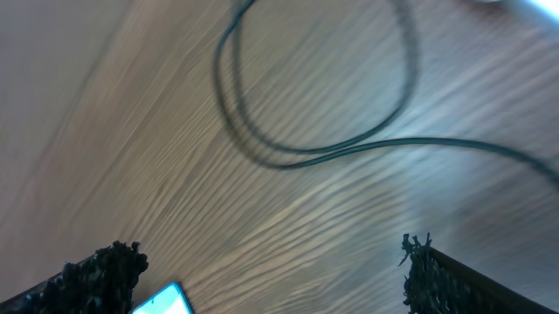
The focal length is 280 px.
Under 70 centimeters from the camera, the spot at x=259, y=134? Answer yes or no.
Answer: yes
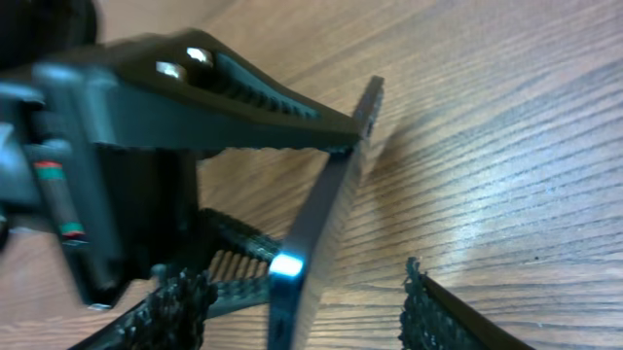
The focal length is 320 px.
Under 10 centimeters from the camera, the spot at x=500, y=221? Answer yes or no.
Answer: no
